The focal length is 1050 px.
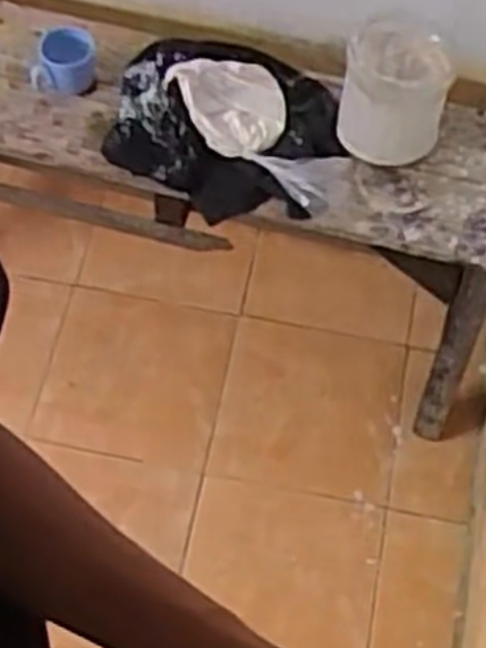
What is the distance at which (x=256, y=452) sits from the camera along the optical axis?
1.736 meters

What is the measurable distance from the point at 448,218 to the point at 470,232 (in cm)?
3.5

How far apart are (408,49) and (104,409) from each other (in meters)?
0.768

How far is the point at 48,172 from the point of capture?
1724 millimetres

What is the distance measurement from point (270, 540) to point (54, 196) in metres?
0.669

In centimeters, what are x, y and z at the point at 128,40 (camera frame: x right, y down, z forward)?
(-17.7, -43.7, 161.4)

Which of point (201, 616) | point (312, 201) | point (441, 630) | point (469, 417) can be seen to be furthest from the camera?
point (469, 417)

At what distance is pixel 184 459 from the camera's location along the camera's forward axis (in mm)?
1729

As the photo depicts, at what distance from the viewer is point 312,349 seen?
1.853 metres

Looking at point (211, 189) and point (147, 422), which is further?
point (147, 422)

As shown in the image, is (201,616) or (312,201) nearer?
(201,616)

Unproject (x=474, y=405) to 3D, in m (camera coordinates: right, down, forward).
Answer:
(0.386, 0.135, 1.752)

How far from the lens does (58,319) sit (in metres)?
1.845

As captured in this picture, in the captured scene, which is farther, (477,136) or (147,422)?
(147,422)

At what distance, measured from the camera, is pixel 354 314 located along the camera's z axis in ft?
6.095

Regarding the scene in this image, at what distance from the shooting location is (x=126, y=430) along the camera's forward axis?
1.754m

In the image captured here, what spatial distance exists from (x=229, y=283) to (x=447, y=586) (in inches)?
25.35

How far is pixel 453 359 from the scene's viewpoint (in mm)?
1581

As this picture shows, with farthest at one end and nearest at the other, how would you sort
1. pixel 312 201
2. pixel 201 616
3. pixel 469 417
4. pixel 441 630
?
pixel 469 417, pixel 441 630, pixel 312 201, pixel 201 616

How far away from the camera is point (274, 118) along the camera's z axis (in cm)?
142.0

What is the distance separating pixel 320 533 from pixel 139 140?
0.698 meters

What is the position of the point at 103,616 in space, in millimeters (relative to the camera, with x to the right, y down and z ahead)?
(-71, 148, 533)

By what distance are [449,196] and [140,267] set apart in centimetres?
67.5
